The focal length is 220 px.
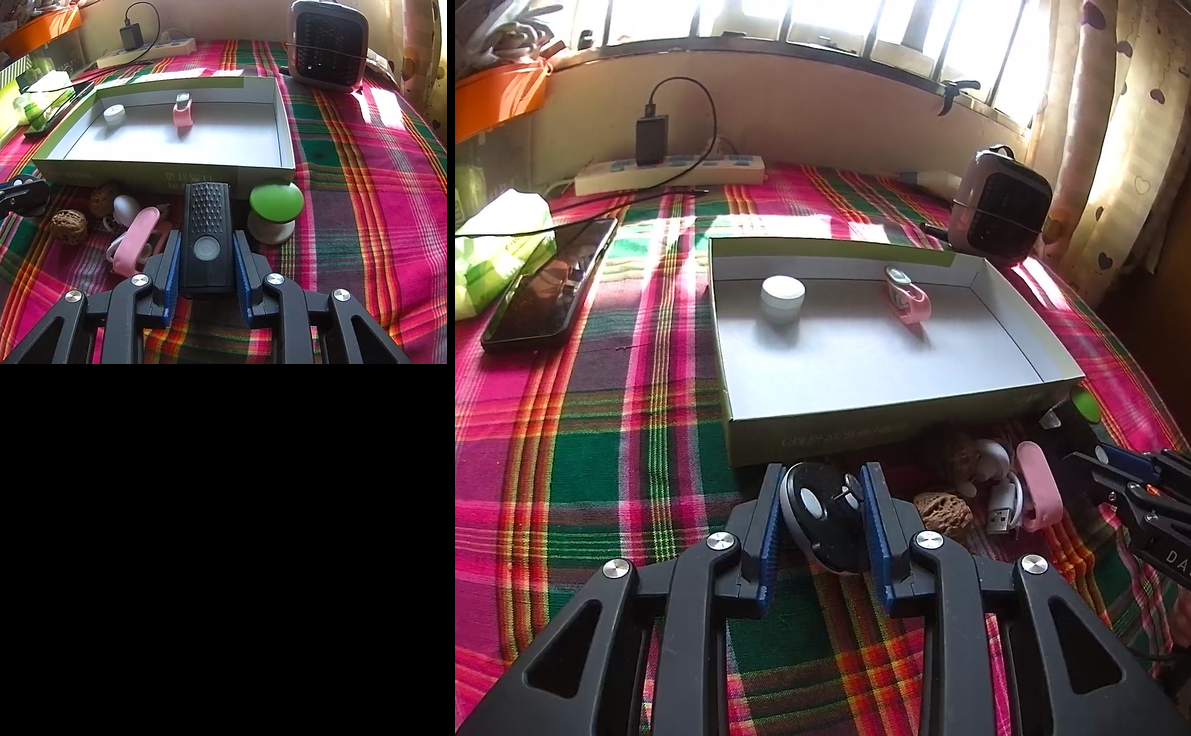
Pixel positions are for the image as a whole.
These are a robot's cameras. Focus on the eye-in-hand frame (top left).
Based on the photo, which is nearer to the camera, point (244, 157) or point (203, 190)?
point (203, 190)

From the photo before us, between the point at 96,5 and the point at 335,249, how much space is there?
2.529ft

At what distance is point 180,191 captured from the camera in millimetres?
168

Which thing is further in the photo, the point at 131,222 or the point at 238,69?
the point at 238,69

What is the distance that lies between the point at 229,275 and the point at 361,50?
312mm

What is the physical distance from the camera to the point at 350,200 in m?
0.16

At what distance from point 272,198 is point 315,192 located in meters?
0.06

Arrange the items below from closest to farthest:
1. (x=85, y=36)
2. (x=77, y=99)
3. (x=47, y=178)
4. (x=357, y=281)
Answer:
(x=357, y=281), (x=47, y=178), (x=77, y=99), (x=85, y=36)

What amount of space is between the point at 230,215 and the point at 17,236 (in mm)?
212

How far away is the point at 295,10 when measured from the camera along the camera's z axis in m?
0.22

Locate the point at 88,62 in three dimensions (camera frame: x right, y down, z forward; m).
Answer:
(-0.427, -0.388, 0.544)

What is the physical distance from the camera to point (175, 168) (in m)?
0.15

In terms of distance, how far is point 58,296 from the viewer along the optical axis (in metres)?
0.12

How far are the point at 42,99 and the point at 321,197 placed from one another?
48.2cm

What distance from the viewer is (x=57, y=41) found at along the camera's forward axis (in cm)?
38.6

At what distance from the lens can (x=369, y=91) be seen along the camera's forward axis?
299 millimetres

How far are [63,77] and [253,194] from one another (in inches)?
18.46

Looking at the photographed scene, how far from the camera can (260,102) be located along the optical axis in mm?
255

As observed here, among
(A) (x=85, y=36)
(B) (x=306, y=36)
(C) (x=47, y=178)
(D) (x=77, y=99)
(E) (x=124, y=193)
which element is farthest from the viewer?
(A) (x=85, y=36)

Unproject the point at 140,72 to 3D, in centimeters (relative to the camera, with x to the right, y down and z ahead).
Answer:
(-15.9, -21.7, 37.9)

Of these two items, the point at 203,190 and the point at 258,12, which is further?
the point at 258,12

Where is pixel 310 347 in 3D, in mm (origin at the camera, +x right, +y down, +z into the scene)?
(26, 47, 48)

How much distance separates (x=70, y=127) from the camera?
219mm
